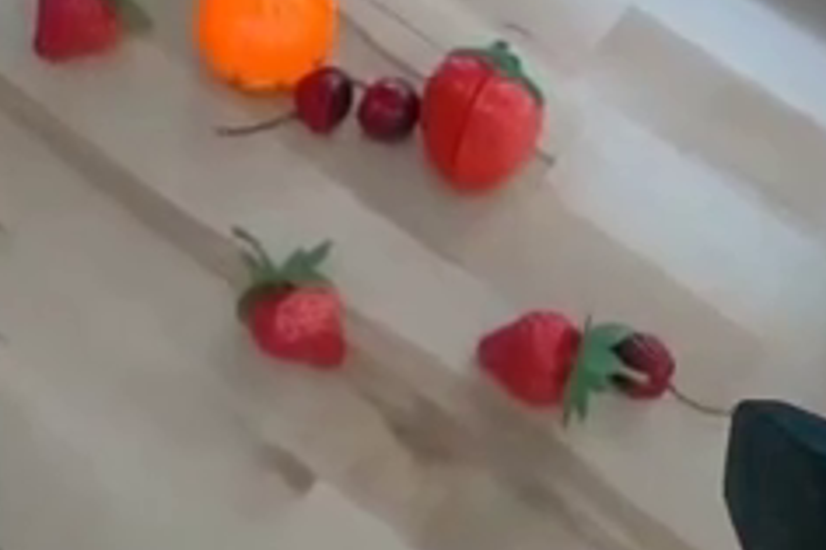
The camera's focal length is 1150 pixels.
The range from the camera to the red toy fruit at pixel (481,103) is 388 millimetres.
To grasp the red toy fruit at pixel (481,103), the gripper must open about 39 millimetres.
The depth of the berry at pixel (390,103) is 413 millimetres.
